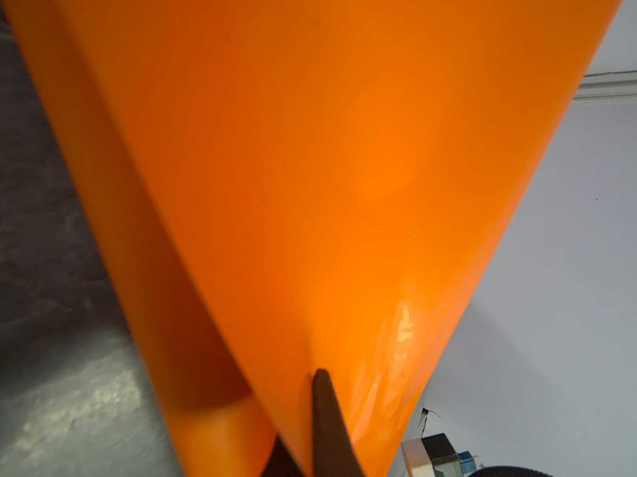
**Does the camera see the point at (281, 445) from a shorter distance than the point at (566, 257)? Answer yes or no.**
yes

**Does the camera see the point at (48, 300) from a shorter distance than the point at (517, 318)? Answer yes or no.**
yes

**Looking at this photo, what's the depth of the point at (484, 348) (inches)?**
25.2 inches

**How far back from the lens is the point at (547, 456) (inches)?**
23.2 inches

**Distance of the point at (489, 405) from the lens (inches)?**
25.2 inches

